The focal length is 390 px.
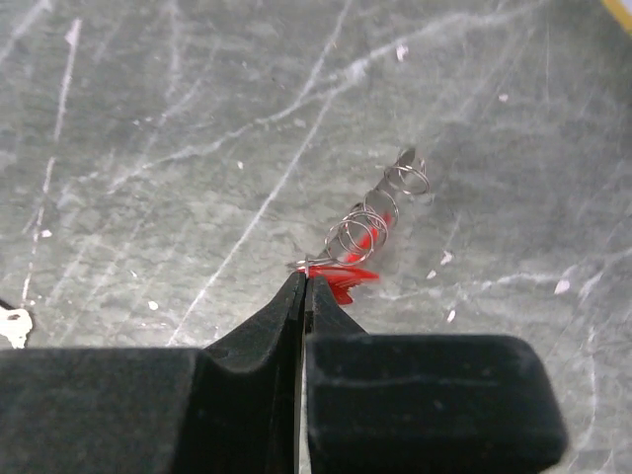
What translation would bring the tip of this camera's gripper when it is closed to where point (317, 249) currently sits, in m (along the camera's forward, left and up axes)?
(0.135, 0.001, 0.006)

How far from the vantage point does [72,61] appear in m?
0.313

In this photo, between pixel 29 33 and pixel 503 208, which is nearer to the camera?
pixel 503 208

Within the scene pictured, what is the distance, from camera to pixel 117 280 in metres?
0.311

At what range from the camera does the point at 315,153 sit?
28.3cm

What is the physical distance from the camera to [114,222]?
31.0 centimetres

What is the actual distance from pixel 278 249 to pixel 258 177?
0.056 meters

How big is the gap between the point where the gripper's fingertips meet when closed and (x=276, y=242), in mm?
144

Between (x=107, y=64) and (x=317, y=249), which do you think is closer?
(x=317, y=249)

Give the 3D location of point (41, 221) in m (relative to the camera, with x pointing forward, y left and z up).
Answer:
(0.321, 0.235, 0.010)

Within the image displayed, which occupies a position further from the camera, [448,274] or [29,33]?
[29,33]

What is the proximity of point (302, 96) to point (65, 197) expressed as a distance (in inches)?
8.34

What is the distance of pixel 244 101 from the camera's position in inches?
11.45

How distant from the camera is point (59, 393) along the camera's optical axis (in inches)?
1.24

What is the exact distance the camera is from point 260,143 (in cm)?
29.0

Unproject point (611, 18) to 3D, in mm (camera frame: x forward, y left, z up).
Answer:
(251, -188, 141)

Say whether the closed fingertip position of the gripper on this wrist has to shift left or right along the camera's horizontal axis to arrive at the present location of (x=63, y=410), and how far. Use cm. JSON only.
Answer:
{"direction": "left", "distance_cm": 1.8}

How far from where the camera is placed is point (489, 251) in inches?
10.48

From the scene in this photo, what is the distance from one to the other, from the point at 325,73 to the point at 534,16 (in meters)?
0.145

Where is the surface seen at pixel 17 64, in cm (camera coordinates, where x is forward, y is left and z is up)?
(32.1, 25.5, 14.1)

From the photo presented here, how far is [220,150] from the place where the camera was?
0.295m

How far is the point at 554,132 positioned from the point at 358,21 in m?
0.156

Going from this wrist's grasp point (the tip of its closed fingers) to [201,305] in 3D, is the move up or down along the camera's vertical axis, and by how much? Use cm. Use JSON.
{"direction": "down", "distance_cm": 3.8}

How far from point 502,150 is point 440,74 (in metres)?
0.067

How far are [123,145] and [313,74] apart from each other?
0.527 feet
